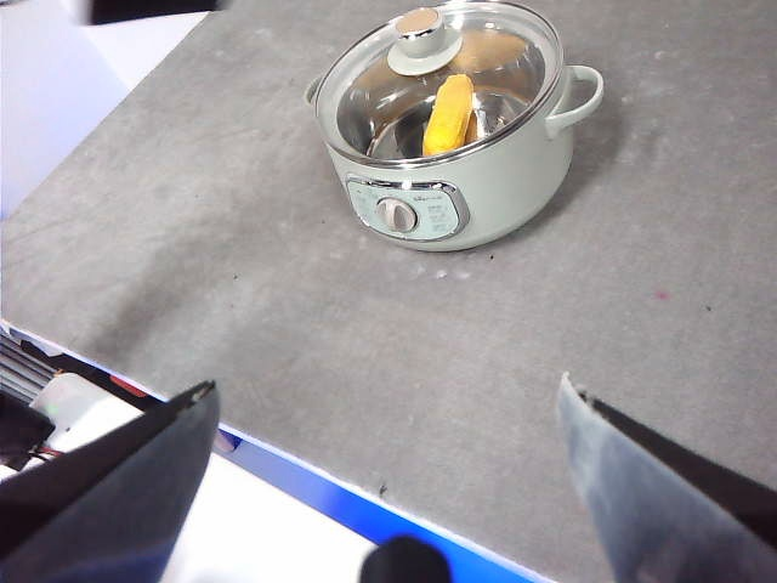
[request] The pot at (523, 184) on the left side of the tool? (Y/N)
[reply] N
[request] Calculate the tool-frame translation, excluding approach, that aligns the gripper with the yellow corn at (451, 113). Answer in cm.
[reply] It's 5.0 cm right and 4.1 cm up.
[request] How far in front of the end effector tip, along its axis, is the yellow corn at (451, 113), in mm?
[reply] About 417 mm, forward only.
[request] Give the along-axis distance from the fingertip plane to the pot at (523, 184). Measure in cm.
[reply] Close to 38.2 cm.
